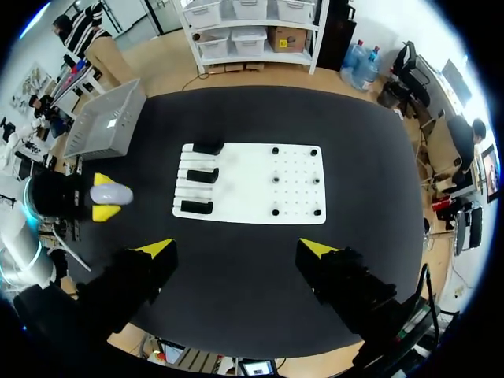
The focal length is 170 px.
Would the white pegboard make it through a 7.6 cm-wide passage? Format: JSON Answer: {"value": false}
